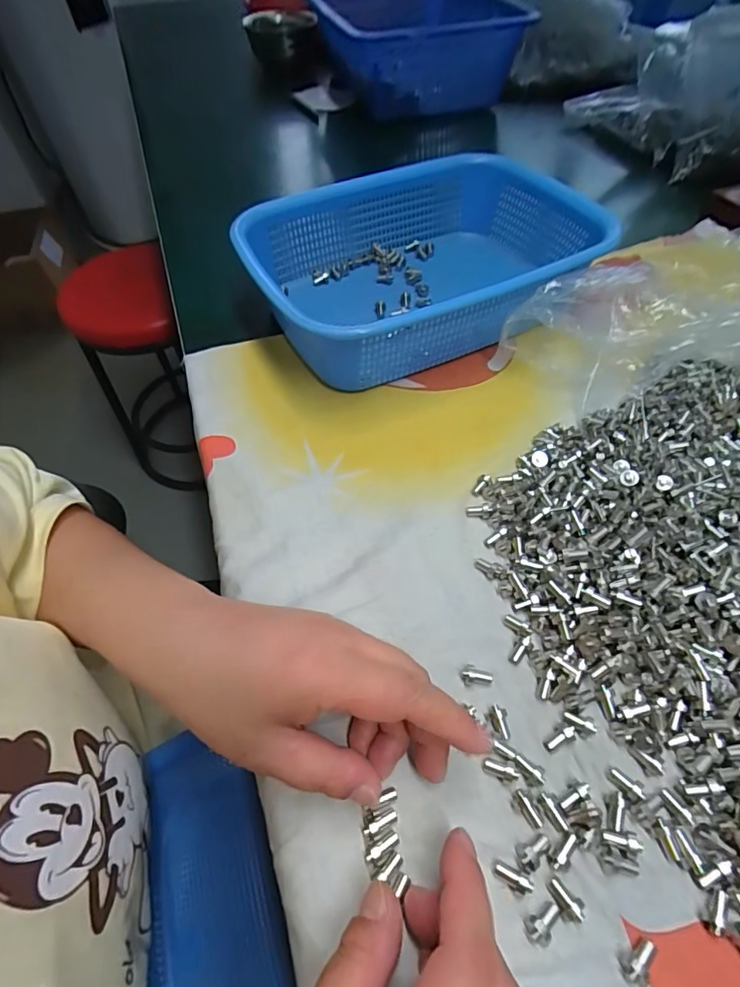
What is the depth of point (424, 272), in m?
0.379
